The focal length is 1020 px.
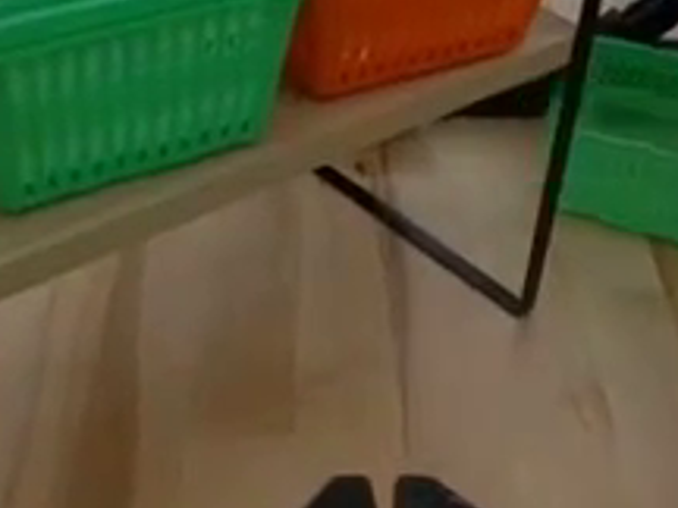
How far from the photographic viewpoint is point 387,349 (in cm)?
47.4

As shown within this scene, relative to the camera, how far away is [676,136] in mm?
611

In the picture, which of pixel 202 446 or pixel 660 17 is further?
pixel 660 17

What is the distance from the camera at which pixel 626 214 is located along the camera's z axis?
55.4 centimetres

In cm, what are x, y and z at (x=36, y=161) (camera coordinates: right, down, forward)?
(-8.4, -2.5, 28.3)

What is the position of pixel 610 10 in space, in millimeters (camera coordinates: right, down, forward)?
(165, -147, 644)

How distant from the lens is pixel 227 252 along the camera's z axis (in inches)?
20.66

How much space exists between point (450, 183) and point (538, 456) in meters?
0.205

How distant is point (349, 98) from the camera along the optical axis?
1.158 feet

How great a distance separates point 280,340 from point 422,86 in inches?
6.23

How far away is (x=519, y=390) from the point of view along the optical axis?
0.457 meters

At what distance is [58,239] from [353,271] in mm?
246

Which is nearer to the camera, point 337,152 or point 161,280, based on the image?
point 337,152

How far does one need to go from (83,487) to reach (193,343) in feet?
0.308

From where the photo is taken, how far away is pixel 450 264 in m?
0.523

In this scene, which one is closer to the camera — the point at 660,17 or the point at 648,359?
the point at 648,359

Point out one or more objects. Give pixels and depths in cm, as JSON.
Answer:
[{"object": "board", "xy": [80, 221], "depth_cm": 29.4}]

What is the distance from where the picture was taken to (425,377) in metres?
0.460
